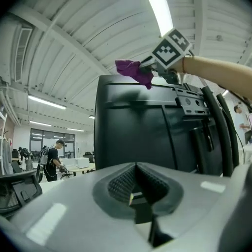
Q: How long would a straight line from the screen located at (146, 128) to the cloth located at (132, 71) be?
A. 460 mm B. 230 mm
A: B
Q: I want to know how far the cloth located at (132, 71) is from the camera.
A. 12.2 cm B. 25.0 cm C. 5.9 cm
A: B
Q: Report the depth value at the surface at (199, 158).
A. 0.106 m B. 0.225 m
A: B
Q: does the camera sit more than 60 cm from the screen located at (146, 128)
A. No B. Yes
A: A
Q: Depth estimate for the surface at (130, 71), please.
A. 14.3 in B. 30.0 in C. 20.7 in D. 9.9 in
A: D
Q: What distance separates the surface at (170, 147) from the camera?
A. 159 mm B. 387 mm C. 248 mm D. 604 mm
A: C
